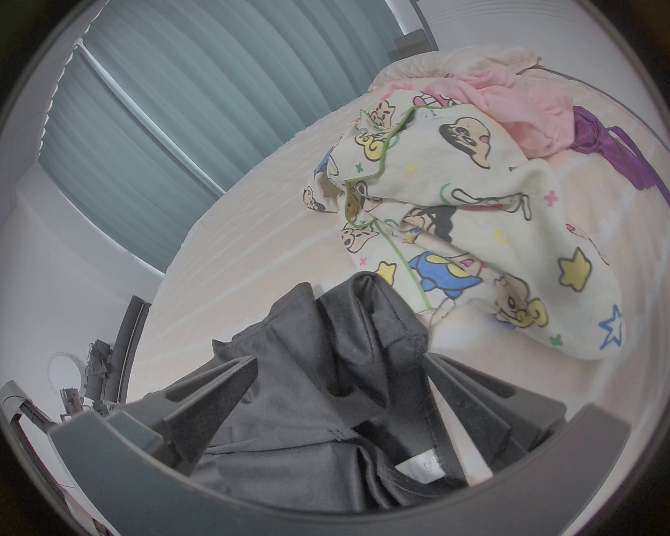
The distance from the camera to the point at <448, 185> is 9.2 cm.
The distance from the camera to the point at <407, 428> is 7.9 cm.
The distance from the camera to the point at <228, 269> is 32.3 cm.
The distance from the camera to the point at <484, 311> is 9.3 cm.
The distance from the camera to the point at <374, 354> is 10.3 cm.
The distance from the camera to the point at <436, 171> is 9.6 cm.
The estimated depth of the point at <494, 206> from the camera is 8.5 cm.
